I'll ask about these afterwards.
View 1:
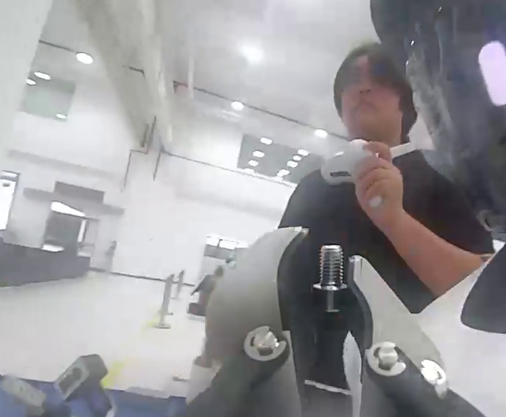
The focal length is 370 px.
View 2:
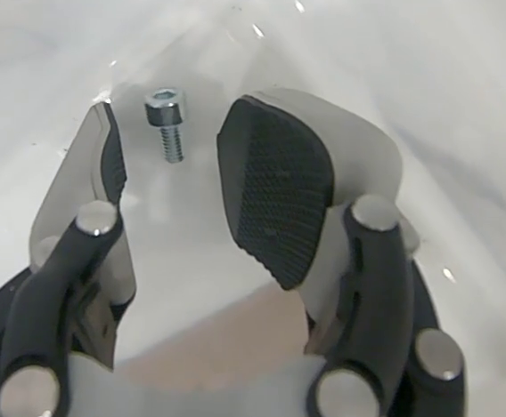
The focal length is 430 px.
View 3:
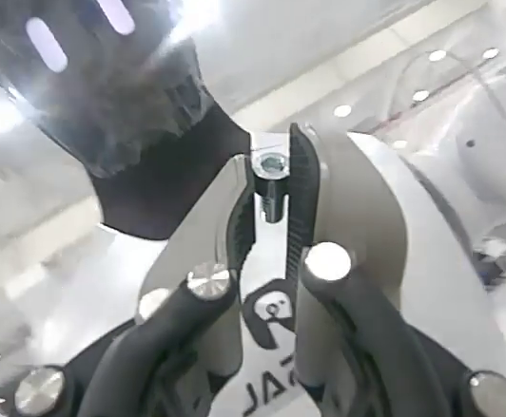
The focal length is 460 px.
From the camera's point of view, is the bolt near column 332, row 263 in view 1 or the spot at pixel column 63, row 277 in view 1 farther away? The spot at pixel column 63, row 277 in view 1.
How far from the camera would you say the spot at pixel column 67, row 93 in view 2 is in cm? 11 cm.
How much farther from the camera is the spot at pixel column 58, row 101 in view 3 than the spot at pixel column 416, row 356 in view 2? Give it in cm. 23 cm.
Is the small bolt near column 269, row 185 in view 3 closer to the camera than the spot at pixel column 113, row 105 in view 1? Yep.
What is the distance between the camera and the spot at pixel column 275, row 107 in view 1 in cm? 695 cm.
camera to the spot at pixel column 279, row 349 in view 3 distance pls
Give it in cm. 23 cm.
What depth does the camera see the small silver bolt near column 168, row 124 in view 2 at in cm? 11 cm.
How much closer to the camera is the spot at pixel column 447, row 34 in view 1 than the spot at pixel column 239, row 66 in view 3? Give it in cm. 451 cm.
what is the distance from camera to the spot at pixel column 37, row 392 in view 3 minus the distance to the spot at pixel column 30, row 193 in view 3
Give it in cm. -474 cm.
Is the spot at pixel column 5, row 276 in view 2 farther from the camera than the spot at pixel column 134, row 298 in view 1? Nope.
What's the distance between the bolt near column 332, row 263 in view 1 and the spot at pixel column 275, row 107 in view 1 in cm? 706 cm.
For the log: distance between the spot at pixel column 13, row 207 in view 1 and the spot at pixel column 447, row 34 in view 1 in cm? 683 cm.
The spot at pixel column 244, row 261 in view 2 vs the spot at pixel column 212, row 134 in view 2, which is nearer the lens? The spot at pixel column 212, row 134 in view 2.
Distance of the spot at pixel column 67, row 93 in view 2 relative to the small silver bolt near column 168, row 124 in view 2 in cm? 3 cm.
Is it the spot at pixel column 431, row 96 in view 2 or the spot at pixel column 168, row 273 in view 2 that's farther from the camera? The spot at pixel column 168, row 273 in view 2.
